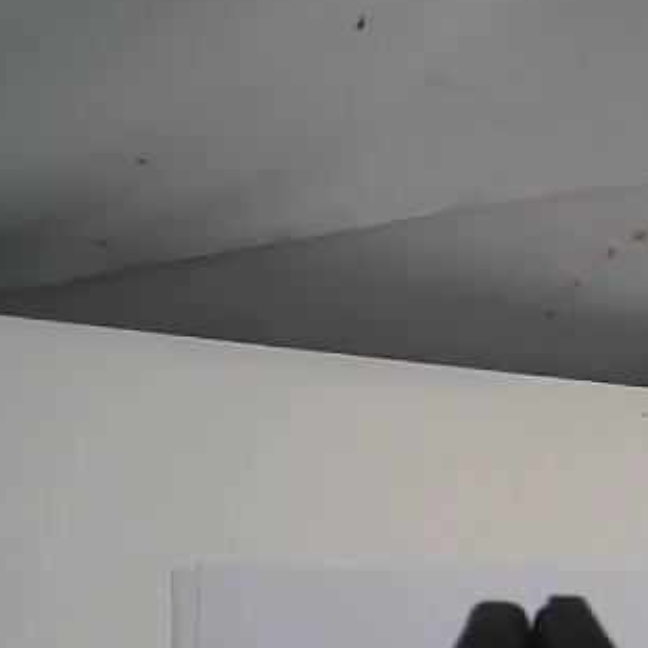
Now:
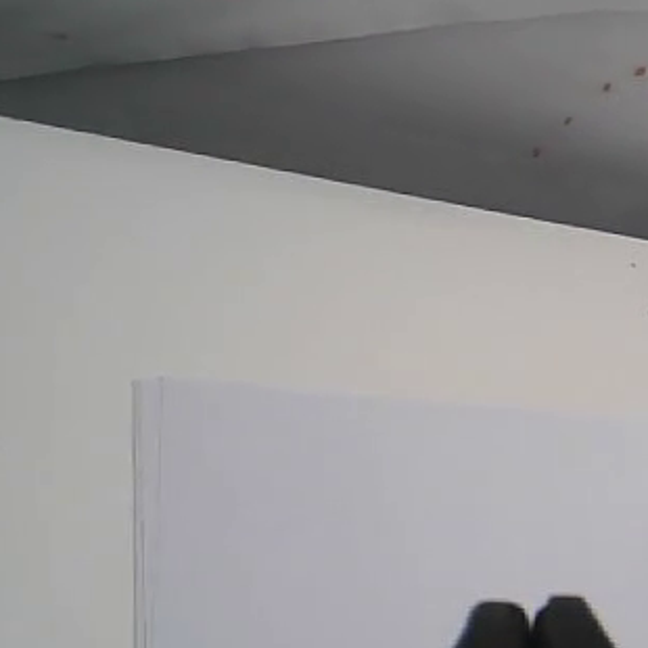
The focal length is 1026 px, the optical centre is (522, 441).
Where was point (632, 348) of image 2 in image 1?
[646, 500]
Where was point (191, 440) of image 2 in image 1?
[225, 623]
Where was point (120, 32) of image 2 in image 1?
[160, 235]
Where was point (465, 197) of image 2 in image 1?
[483, 357]
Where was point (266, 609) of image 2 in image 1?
out of view
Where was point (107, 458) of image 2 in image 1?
[147, 647]
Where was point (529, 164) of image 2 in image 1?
[542, 324]
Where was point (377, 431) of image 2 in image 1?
[401, 602]
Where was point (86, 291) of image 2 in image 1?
[128, 484]
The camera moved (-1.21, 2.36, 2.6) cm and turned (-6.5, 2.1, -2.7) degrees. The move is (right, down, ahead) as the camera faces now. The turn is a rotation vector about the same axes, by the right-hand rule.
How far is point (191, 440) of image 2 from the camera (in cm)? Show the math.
Same point in image 1: (225, 623)
Lens distortion: small
Corrected for the turn = (225, 623) rotated by (6.5, -2.1, 2.7) degrees = (182, 491)
Parallax in y = 491 - 440 = 51 px
Pixels from centre = 491 - 441 = 50 px
Depth = (focal length · move down - pixels from centre · move ahead) / parallax = (1026 · 2.36 - 50 · 2.6) / 51 = (2421.36 - 130) / 51 = 2291.36 / 51 = 44.9 cm
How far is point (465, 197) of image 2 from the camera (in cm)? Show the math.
Same point in image 1: (483, 357)
Lens distortion: small
Corrected for the turn = (483, 357) rotated by (6.5, -2.1, 2.7) degrees = (451, 235)
Parallax in y = 235 - 197 = 38 px
Pixels from centre = 235 - 441 = -206 px
Depth = (focal length · move down - pixels from centre · move ahead) / parallax = (1026 · 2.36 - (-206) · 2.6) / 38 = (2421.36 - (-535.6)) / 38 = 2956.96 / 38 = 77.8 cm
